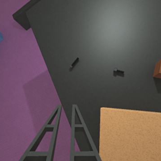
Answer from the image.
<question>For a straight-on approach to the box at column 141, row 136, what lateral and vertical repositioning does the gripper need first?</question>
<answer>12.8 centimeters right, then 10.0 centimeters down</answer>
<question>How far forward, along the gripper's axis, is the box at column 141, row 136 from the tips of the jaws?</question>
<answer>3.6 centimeters</answer>
<question>If I'm looking through this camera, how far away is the bolt at column 119, row 71?</question>
<answer>28.7 centimeters</answer>
